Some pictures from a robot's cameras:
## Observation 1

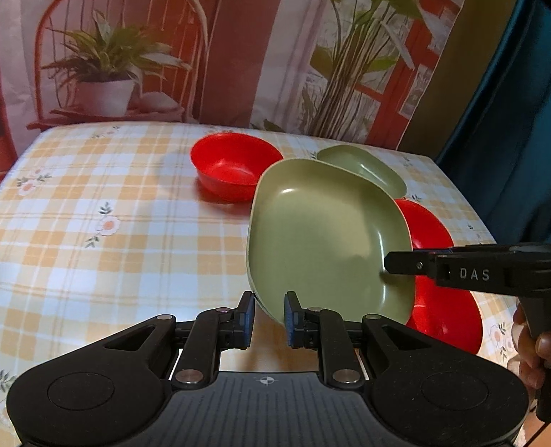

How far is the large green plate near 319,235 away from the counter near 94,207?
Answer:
24.8 cm
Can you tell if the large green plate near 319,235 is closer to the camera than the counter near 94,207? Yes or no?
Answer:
yes
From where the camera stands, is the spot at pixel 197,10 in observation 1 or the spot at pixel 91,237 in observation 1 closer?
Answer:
It's the spot at pixel 91,237 in observation 1.
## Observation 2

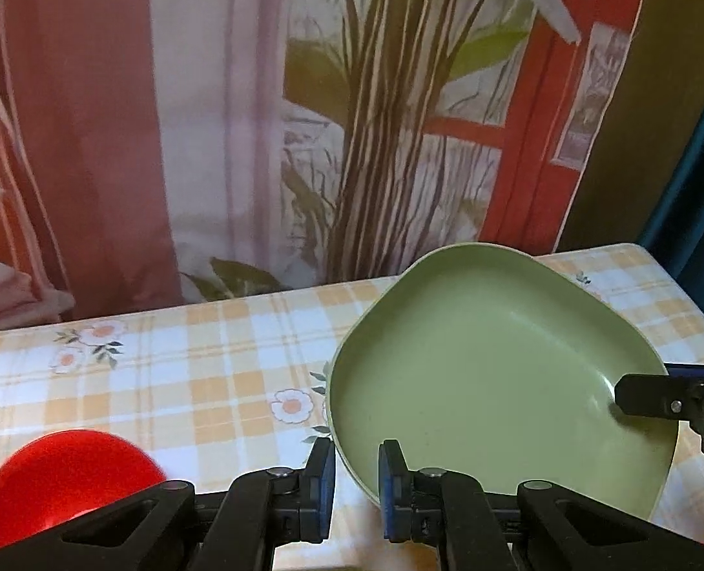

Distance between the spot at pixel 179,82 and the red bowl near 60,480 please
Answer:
~25.3 cm
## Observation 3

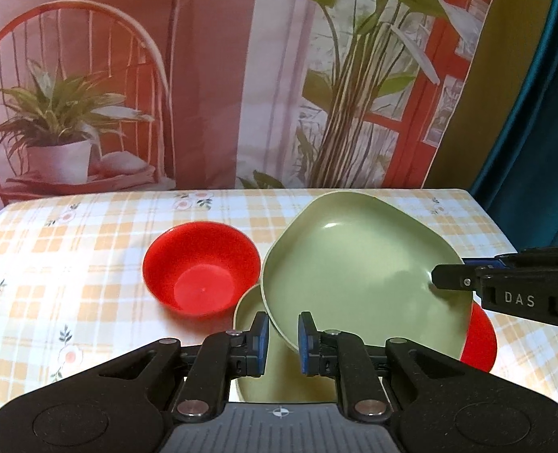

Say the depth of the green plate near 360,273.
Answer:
20.8 cm.
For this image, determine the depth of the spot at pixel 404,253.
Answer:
Somewhere near 21.8 cm.
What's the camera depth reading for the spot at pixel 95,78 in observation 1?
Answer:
37.7 cm, roughly.
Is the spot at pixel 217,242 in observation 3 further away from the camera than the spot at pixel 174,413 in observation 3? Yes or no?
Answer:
yes
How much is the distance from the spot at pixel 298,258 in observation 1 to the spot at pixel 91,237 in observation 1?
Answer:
About 21.0 cm, straight-line.
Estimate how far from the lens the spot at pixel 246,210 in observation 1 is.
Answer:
30.4 cm, roughly.
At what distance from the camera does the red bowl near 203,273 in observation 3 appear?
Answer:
Estimated at 30.4 cm.
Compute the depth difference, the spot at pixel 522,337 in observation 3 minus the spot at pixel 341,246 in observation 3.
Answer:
About 7.2 cm further away.
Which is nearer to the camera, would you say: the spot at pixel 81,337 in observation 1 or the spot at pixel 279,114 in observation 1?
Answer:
Closer: the spot at pixel 81,337 in observation 1
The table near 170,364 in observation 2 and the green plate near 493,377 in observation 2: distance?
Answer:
21.8 cm
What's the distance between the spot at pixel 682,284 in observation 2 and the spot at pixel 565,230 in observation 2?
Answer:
Best guess: 17.3 cm.
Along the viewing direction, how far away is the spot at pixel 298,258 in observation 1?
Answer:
Estimated at 19.2 cm.
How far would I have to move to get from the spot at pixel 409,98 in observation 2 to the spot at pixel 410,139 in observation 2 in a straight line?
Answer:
Looks like 3.4 cm.
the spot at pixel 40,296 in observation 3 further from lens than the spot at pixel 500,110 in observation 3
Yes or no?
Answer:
no
